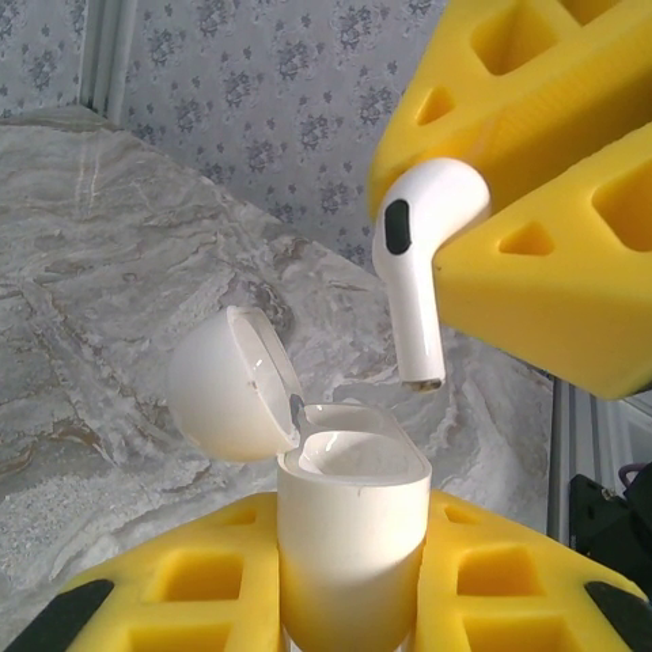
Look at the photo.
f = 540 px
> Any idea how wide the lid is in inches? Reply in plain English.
Somewhere near 0.7 inches.
